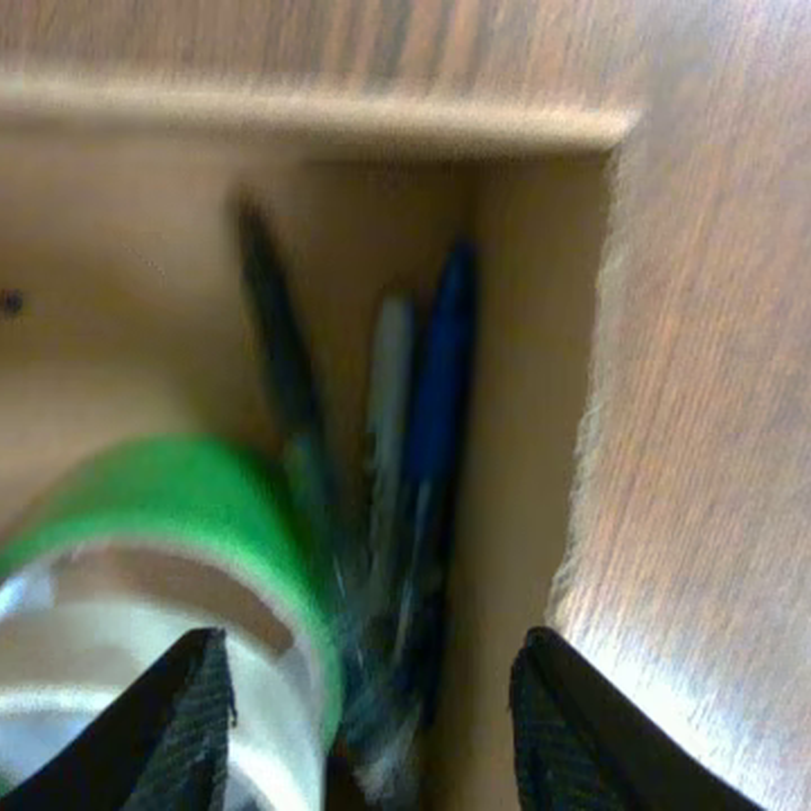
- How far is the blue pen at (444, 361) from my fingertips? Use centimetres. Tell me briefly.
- It measures 10.2 cm.
